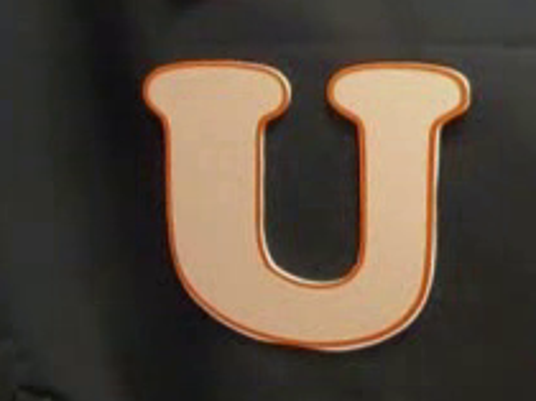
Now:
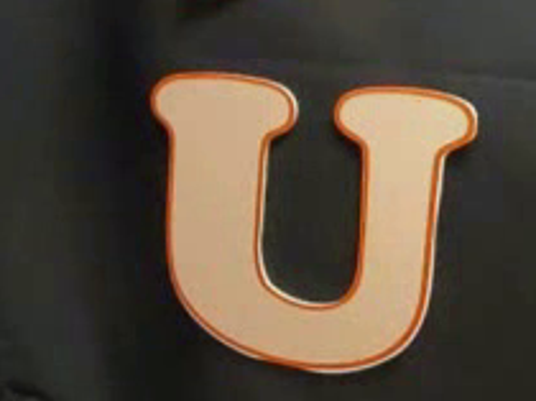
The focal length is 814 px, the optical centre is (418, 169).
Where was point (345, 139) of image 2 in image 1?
[340, 117]
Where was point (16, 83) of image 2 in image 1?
[7, 83]
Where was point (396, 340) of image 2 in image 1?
[404, 314]
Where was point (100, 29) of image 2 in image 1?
[87, 25]
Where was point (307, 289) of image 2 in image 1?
[312, 269]
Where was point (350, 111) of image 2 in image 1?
[343, 89]
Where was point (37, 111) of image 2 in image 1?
[29, 110]
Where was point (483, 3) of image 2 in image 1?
out of view
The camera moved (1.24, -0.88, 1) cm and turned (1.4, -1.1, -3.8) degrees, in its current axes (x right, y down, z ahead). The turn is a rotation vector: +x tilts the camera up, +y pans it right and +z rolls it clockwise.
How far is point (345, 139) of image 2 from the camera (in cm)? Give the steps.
Same point in image 1: (340, 117)
Lens distortion: too large to triangulate
Depth by eye ≈ 75.1 cm
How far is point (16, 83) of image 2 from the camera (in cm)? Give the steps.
Same point in image 1: (7, 83)
Lens distortion: too large to triangulate
Depth by eye ≈ 82.4 cm
